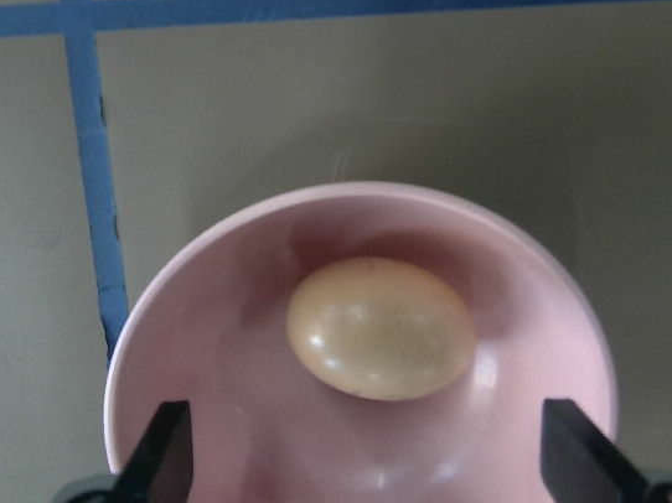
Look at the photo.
(1) width of the egg?
Solution: around 0.058 meters
(2) For this image, determine the depth of the egg.
Solution: around 0.166 meters
